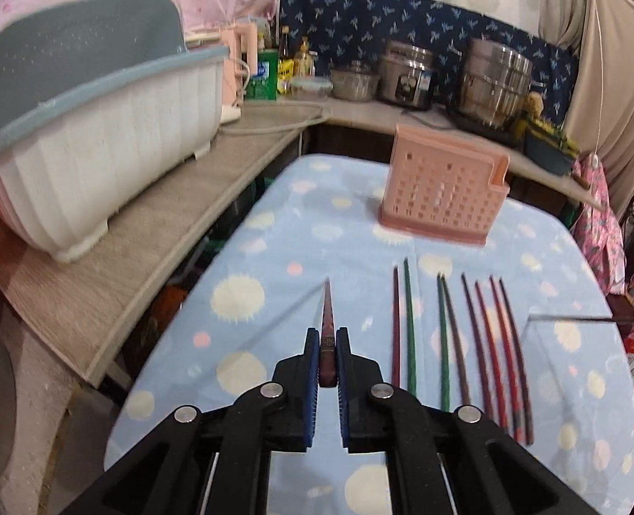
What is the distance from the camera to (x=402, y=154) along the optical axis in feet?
1.118

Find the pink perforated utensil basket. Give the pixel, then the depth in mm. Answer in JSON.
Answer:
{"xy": [442, 198], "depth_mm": 363}

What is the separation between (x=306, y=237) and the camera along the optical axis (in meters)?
0.387

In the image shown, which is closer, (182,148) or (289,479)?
(289,479)

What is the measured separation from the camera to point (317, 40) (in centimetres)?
103.9

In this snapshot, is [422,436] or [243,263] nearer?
[422,436]

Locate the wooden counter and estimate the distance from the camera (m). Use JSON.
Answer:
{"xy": [143, 249], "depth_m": 0.261}

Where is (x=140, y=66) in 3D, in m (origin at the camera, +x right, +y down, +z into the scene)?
(-0.189, -0.202, 0.202)

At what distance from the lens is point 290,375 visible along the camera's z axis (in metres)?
0.084

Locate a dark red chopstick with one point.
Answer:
[327,317]

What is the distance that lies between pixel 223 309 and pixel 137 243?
0.125 m

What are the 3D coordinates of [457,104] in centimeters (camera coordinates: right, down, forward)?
(52.3, -57.9, 84.8)

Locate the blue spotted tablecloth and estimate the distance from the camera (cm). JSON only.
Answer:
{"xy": [280, 285], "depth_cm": 32.3}

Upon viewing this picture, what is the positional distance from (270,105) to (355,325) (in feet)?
2.165

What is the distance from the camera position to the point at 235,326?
27.9 cm

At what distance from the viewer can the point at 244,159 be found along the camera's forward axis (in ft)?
1.395

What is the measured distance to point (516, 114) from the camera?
29.27 inches

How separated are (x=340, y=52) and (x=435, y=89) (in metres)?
0.477

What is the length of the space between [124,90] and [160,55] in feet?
0.986

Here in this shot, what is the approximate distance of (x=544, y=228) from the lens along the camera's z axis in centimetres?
47.1

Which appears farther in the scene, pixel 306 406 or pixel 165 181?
pixel 165 181
